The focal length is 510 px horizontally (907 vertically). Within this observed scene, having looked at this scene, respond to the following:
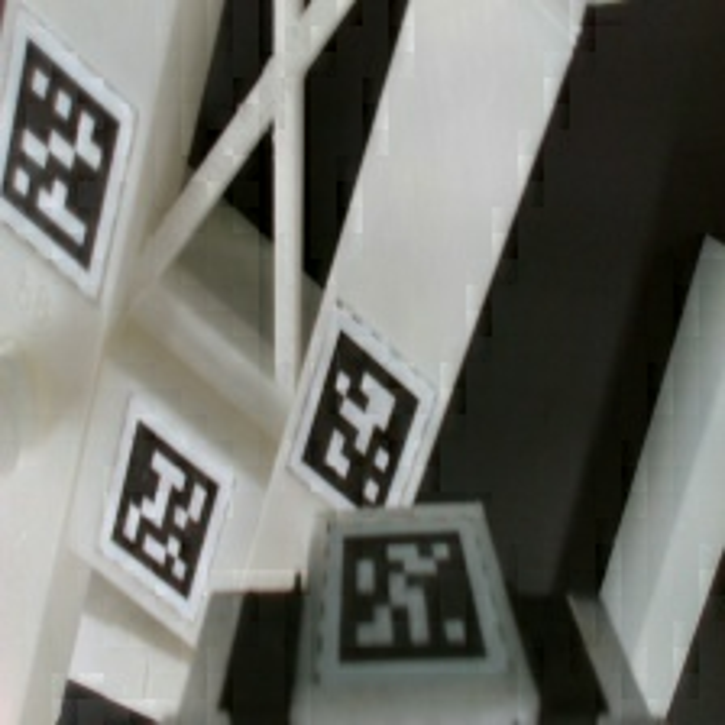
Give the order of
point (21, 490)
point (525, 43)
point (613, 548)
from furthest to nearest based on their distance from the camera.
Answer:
1. point (613, 548)
2. point (21, 490)
3. point (525, 43)

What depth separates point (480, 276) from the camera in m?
0.107

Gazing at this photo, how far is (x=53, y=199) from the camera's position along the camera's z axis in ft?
0.351

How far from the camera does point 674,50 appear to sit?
0.190 m

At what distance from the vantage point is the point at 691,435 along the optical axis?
0.645 ft

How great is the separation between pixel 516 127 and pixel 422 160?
0.019m

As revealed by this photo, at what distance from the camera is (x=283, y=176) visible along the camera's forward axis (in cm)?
11.3

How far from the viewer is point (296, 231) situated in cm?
12.0

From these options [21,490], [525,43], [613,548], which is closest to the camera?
[525,43]

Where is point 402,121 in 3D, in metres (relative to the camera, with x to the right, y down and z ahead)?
(0.007, -0.026, 0.102)

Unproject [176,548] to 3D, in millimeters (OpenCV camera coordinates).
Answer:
(-45, 25, 121)

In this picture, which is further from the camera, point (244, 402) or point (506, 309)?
point (506, 309)

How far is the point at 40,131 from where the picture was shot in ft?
0.343

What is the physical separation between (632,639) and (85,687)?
24.8 cm

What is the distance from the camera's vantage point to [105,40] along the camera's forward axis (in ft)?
0.333

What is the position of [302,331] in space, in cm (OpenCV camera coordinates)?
(-1.6, -0.4, 12.6)

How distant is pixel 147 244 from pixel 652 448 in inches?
7.80

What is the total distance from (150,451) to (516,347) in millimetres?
147

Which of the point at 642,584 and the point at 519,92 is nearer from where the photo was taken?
the point at 519,92

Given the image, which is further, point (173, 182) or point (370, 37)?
point (370, 37)

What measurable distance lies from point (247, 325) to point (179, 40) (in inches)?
1.54

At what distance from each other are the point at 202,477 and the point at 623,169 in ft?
0.551

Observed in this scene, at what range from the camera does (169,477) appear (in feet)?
0.387
